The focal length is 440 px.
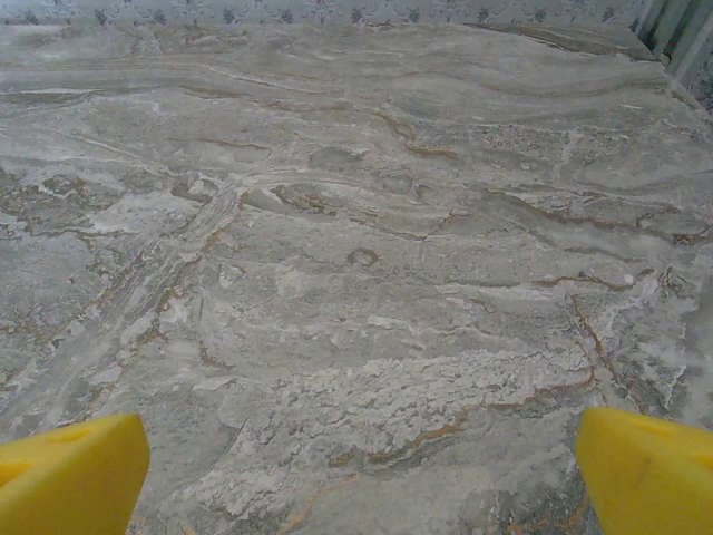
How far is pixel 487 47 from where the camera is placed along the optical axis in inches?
13.67

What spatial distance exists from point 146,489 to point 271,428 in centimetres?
4.5

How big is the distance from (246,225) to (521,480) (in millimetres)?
165

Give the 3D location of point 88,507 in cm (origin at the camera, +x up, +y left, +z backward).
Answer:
(-4.2, 4.7, -7.5)

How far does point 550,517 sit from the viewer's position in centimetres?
14.0

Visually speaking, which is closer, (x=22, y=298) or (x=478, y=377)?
(x=478, y=377)

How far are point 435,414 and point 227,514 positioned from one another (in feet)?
0.26

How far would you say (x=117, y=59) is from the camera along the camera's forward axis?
33.4cm

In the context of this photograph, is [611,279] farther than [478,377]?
Yes

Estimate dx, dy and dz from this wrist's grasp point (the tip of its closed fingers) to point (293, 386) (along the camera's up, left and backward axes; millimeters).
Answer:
(-10, 26, -75)

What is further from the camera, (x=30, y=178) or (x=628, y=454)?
(x=30, y=178)

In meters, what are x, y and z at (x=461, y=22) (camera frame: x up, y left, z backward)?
(0.224, -0.095, -0.395)

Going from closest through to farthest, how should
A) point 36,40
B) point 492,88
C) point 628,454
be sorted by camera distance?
point 628,454
point 492,88
point 36,40

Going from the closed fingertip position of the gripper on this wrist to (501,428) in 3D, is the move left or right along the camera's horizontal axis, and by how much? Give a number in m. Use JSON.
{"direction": "right", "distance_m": 0.052}

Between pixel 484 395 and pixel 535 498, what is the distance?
0.124 ft

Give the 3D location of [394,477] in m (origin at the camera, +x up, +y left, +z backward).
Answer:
(-0.072, -0.013, -0.148)

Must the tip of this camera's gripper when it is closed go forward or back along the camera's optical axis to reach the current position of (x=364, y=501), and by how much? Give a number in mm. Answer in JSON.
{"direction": "forward", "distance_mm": 50}

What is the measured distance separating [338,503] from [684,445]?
0.346 ft

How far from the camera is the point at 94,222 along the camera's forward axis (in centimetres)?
22.4

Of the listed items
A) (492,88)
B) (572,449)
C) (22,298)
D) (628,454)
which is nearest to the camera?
(628,454)

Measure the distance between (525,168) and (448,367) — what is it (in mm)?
139

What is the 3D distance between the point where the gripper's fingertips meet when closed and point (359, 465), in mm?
66

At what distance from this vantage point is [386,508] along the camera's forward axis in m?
0.14

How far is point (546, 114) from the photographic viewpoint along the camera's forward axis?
0.29 metres

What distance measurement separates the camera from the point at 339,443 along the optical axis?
15.5cm

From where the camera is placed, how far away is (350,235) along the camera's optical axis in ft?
0.71

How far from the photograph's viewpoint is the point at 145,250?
21.2 cm
